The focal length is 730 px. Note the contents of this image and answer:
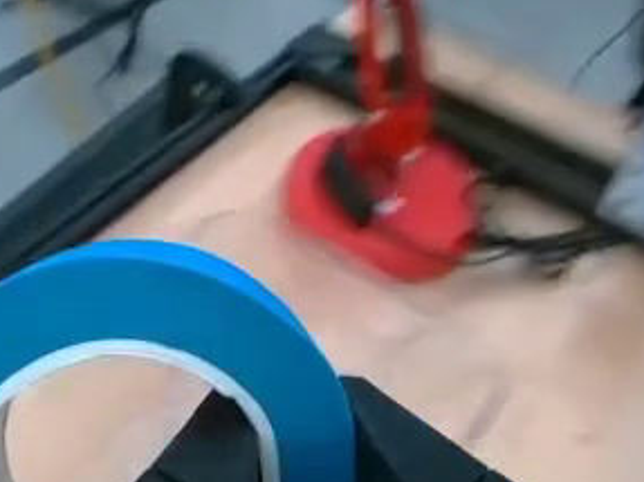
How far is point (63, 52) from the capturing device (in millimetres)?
2144

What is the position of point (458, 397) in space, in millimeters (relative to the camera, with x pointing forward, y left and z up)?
(460, -83, -97)

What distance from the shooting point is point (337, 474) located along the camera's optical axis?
0.085m

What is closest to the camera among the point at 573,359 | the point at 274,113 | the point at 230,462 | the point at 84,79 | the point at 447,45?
the point at 230,462

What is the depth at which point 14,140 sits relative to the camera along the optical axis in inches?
72.10

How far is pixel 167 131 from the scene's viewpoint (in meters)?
0.591

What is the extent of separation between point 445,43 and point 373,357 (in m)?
0.392

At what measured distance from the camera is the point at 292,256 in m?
0.515

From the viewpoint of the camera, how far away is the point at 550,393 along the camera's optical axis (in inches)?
18.73

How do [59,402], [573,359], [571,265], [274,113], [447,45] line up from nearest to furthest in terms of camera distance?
[59,402]
[573,359]
[571,265]
[274,113]
[447,45]

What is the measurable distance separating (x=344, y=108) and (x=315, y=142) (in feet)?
0.309

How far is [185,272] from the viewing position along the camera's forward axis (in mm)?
81

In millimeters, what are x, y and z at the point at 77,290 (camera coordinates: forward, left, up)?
(80, 28, -6)

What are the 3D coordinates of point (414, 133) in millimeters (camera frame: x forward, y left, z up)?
(514, -60, 73)

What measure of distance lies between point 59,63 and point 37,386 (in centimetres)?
189.6

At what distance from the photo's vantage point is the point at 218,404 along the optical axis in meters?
0.092

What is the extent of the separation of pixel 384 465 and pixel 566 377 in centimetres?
43.9

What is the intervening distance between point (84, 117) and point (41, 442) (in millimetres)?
1701

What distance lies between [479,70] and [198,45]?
172.8cm

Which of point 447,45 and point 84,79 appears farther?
point 84,79

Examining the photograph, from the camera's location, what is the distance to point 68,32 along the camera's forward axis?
2.214 metres

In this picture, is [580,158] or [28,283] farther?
[580,158]

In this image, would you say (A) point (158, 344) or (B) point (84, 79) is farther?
(B) point (84, 79)
